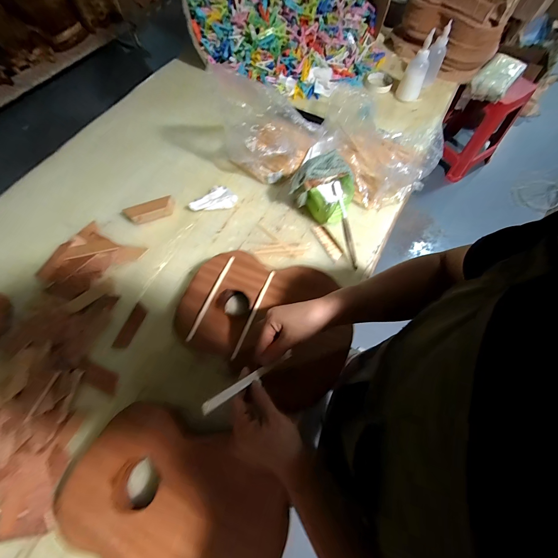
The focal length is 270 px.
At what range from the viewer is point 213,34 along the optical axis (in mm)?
860

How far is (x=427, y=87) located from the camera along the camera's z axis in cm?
83.1

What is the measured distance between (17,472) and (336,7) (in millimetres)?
1425

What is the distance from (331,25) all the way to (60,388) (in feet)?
4.004

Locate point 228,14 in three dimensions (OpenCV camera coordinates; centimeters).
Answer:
(-15.9, -84.4, 86.1)

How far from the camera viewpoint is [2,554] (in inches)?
15.45

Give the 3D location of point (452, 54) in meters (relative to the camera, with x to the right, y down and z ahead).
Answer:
(0.510, -0.661, 0.795)

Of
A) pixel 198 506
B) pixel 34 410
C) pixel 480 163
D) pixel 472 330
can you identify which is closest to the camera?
pixel 472 330

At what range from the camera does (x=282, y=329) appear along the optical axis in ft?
1.226

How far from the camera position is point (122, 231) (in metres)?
0.614

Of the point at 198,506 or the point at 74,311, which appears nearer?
the point at 198,506

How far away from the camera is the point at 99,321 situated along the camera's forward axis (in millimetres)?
518

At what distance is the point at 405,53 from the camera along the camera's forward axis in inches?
36.74

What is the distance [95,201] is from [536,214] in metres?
2.356

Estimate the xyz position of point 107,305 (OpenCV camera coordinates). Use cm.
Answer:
(-33.8, 5.2, 53.3)

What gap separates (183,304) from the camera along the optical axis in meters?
0.495

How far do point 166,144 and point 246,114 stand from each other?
0.351 m

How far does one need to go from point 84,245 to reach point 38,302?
140 millimetres

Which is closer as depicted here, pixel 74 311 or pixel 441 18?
pixel 74 311

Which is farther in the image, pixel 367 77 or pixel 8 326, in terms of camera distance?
pixel 367 77

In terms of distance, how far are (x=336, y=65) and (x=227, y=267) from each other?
790 mm

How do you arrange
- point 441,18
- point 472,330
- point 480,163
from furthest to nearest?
point 480,163, point 441,18, point 472,330

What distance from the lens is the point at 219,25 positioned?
33.80 inches
